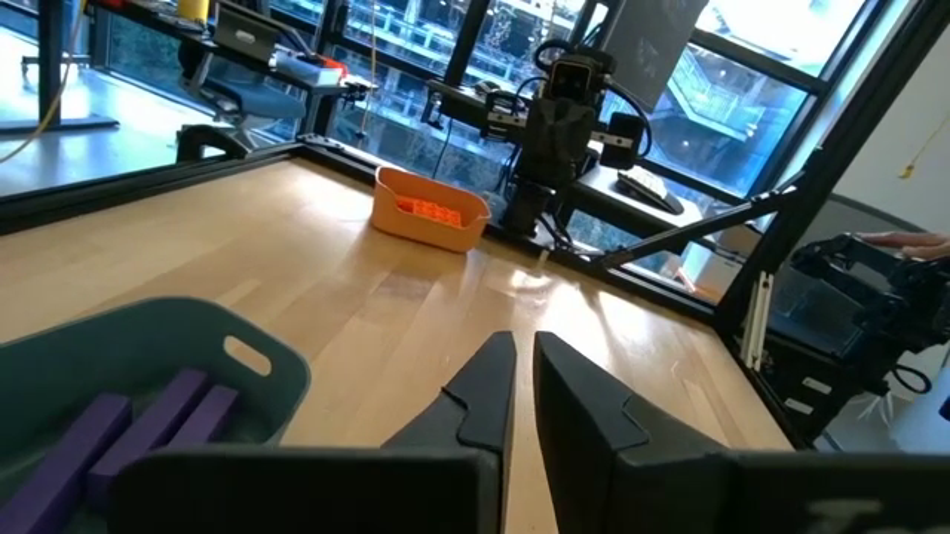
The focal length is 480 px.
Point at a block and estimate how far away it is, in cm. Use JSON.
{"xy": [153, 429], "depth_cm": 22.4}
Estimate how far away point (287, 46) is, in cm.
197.3
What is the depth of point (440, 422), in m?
0.07
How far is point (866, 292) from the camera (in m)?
0.74
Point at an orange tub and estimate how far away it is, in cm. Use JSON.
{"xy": [437, 236], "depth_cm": 61.2}
